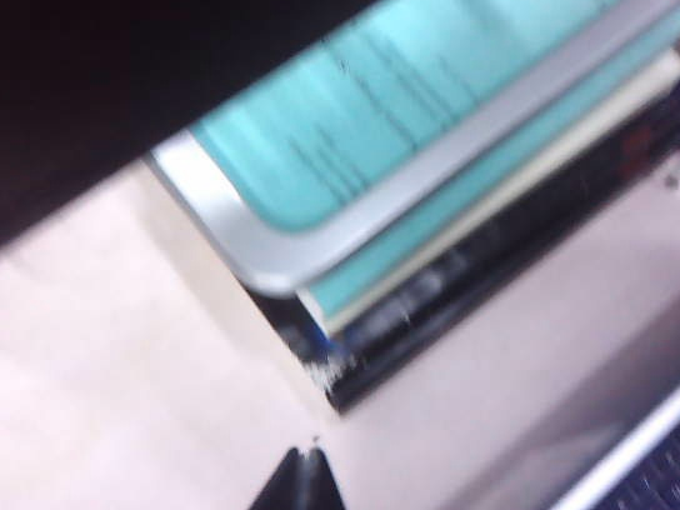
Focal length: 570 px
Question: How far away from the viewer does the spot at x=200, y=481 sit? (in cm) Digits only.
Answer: 31

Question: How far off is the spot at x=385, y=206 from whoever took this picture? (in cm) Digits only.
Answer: 24

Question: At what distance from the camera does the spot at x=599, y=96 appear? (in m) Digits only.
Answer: 0.28

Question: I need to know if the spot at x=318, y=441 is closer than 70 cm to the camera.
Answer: yep

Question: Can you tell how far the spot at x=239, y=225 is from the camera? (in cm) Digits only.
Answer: 24

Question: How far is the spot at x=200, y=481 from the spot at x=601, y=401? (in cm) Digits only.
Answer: 23

